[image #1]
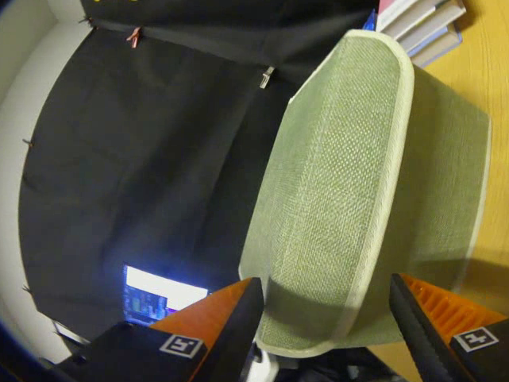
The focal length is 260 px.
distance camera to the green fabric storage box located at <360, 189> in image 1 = 5.2 in.
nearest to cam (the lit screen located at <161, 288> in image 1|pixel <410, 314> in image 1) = Pixel <410, 314> in image 1.
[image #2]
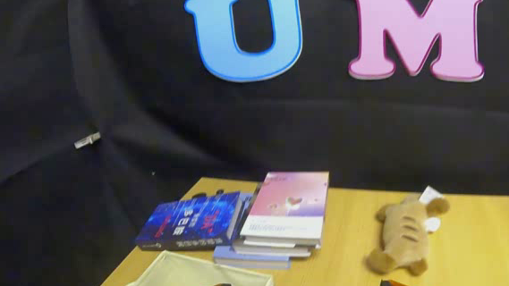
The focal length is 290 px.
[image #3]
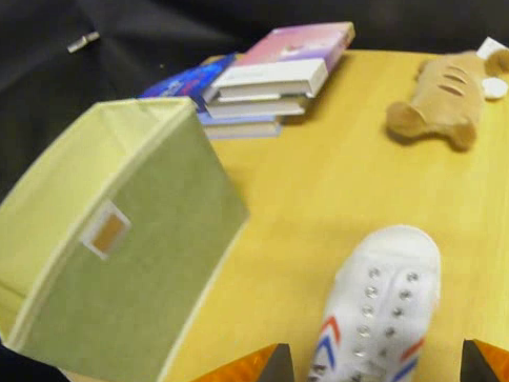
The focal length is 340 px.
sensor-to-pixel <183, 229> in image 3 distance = 12.7 in.
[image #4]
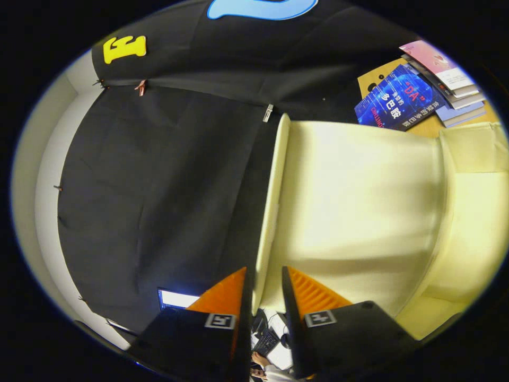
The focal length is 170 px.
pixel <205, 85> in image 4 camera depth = 26.8 in.
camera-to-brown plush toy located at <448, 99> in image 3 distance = 14.1 in.
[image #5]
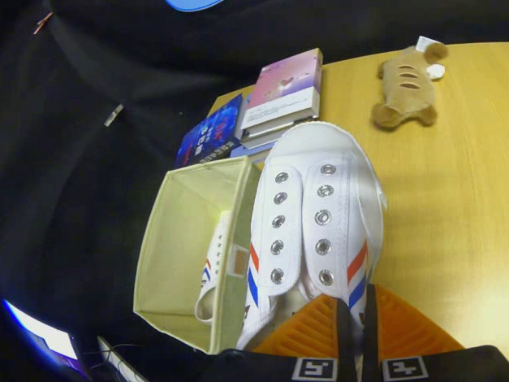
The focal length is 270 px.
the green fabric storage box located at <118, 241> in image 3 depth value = 10.4 in.
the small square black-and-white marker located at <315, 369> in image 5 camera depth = 2.5 in.
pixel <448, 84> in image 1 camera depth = 9.3 in.
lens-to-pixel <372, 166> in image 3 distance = 15.6 in.
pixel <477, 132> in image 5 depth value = 12.2 in.
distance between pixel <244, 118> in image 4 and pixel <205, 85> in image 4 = 11.3 in.
